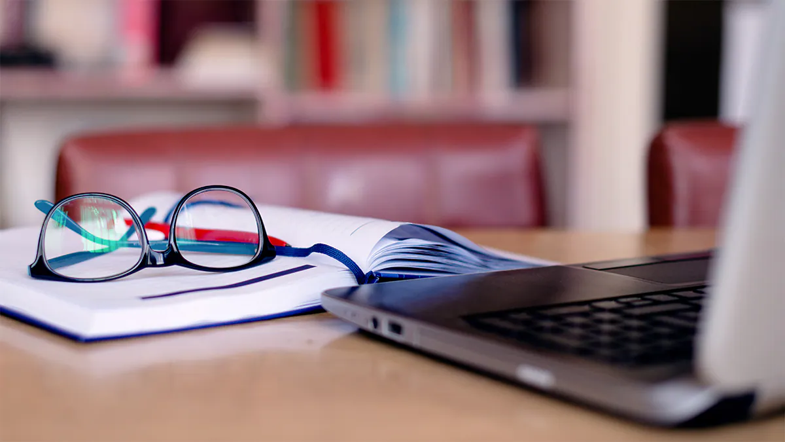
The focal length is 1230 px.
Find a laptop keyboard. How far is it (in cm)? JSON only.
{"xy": [608, 328], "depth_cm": 59.5}
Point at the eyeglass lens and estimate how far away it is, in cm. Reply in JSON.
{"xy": [91, 239], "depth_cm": 77.6}
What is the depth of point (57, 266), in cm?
73.9
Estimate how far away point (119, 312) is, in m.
0.653
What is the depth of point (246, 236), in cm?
78.6
